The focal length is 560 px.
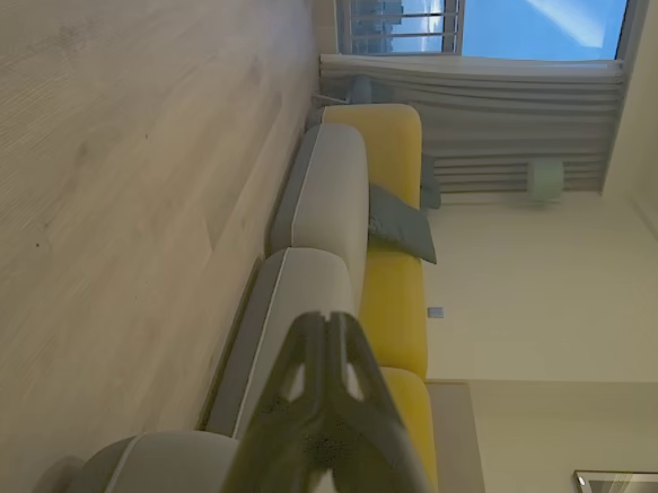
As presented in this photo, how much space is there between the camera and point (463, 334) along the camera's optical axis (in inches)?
121.57

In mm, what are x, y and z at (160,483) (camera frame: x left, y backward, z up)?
(234, -752, -328)

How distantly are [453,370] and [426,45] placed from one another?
2601mm

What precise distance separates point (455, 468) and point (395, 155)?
177.4 cm

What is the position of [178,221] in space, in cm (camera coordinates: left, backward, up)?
(36.7, -134.5, 5.9)

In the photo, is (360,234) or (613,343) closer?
(360,234)

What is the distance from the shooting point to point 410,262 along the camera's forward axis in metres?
3.025

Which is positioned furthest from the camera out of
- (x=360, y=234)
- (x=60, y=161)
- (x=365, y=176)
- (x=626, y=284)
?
(x=626, y=284)

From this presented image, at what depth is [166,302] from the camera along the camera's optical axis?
1251 mm

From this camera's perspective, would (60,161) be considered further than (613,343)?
No

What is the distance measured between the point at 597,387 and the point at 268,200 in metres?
1.953

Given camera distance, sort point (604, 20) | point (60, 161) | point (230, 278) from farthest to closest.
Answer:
point (604, 20)
point (230, 278)
point (60, 161)

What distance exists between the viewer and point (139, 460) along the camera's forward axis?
785 mm

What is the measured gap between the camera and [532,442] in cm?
287.2

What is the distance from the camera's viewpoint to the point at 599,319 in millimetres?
3156

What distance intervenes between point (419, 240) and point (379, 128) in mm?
707

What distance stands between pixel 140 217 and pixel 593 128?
150.70 inches

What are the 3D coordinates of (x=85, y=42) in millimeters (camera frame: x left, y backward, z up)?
(409, -932, 342)

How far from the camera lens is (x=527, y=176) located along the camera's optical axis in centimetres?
418.6

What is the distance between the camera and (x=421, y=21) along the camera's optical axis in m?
4.155

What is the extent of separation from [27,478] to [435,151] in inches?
152.01

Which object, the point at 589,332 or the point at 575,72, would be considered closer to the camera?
the point at 589,332

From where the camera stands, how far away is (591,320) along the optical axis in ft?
10.357
